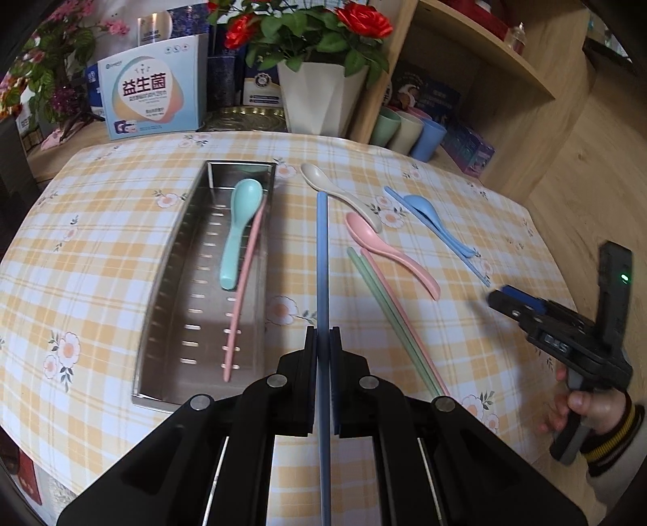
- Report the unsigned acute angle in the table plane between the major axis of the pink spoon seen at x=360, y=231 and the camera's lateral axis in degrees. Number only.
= 44
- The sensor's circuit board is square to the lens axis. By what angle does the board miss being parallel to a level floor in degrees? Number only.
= 39
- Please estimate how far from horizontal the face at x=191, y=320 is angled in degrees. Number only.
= 1
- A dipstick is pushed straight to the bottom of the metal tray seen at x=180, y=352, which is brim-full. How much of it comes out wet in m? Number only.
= 0.040
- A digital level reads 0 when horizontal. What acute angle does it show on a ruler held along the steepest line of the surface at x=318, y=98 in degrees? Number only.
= 79
